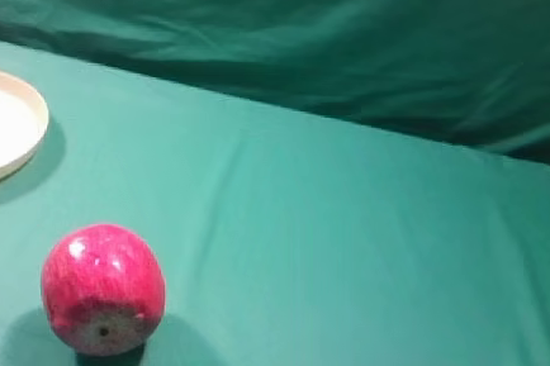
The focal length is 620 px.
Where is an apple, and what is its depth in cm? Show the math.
Position in the image: (102, 290)
Edge pixels: (84, 228), (123, 352)
Size in the image = √((123 - 84)² + (352 - 228)²) = 130 px
Real size ≈ 8.1 cm
Depth = focal length × real size / size in the image = 620 × 8.1 / 130 = 38.6 cm
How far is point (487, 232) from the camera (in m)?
0.535
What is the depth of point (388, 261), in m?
0.499
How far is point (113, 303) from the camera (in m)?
0.361
